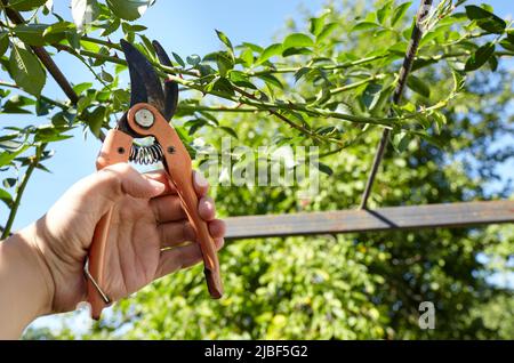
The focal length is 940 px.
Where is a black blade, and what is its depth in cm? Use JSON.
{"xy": [168, 83], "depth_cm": 69.0}
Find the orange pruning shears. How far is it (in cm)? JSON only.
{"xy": [161, 150], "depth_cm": 65.4}
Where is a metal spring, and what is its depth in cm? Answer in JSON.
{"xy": [146, 154], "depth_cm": 65.2}
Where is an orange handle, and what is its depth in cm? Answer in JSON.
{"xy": [184, 188], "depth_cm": 66.0}
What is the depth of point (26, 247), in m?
0.595
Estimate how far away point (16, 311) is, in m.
0.577
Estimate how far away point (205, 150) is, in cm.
82.8
